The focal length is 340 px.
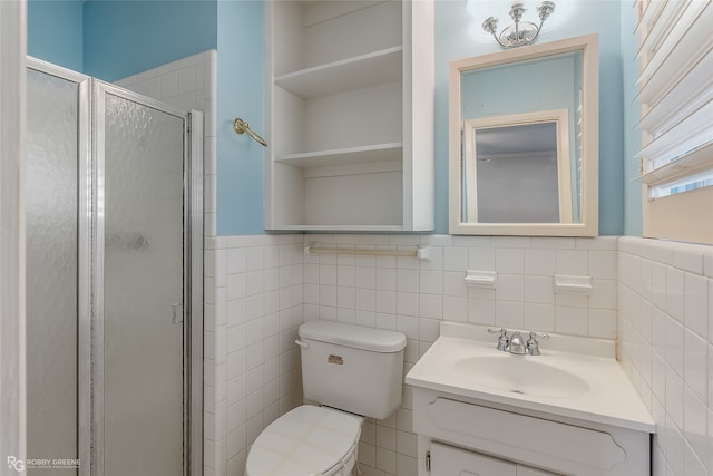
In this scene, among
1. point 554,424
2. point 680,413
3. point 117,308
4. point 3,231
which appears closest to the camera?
point 3,231

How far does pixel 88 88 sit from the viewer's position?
990mm

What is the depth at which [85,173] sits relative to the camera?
0.99m

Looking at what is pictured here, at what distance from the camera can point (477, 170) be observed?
1387 mm

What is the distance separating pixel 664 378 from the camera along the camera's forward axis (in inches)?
29.0

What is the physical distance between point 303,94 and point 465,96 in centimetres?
76

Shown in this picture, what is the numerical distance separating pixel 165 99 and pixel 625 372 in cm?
193

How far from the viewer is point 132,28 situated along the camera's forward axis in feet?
4.99

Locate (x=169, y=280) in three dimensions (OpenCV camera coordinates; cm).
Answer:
(-68, 15, 124)

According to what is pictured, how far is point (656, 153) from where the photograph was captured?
2.46 ft

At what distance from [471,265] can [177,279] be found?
1140mm

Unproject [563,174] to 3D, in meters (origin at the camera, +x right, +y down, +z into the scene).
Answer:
(0.76, -0.23, 1.26)

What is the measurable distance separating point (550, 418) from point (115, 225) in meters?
1.39

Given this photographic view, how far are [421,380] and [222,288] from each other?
31.3 inches

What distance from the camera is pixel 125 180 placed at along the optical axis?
1.10m

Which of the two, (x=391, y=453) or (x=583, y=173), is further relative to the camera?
(x=391, y=453)

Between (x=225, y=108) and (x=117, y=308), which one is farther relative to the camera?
(x=225, y=108)

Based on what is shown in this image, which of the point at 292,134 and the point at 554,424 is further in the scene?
the point at 292,134

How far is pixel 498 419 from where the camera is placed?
0.98 metres

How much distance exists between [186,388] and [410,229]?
3.42 feet

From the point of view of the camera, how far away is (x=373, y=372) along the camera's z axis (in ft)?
4.58

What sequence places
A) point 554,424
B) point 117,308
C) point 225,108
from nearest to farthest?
1. point 554,424
2. point 117,308
3. point 225,108

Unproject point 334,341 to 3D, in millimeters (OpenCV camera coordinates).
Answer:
(-92, 439, 1456)
